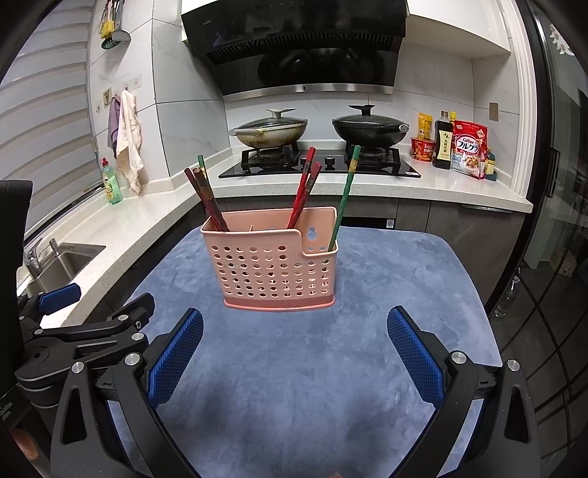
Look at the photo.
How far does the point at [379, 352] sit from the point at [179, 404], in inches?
11.0
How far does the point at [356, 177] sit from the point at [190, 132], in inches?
28.5
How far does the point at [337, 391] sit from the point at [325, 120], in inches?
46.7
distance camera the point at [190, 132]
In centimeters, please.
82.7
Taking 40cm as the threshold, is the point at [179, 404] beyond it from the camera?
no
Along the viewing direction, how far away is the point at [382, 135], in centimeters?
71.7
